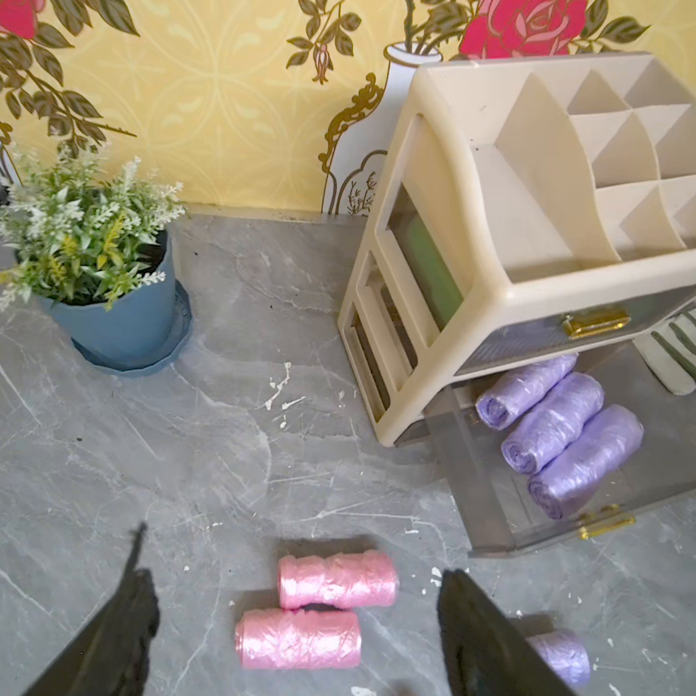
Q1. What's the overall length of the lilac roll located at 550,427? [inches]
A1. The real-world length of the lilac roll located at 550,427 comes to approximately 4.1 in.

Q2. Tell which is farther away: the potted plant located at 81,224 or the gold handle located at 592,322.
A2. Measured from the camera, the farther of the potted plant located at 81,224 and the gold handle located at 592,322 is the potted plant.

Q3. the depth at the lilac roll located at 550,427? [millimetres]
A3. In camera coordinates, the lilac roll located at 550,427 has a depth of 337 mm.

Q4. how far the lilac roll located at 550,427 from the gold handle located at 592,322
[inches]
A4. The 3D distance between the lilac roll located at 550,427 and the gold handle located at 592,322 comes to 3.8 in.

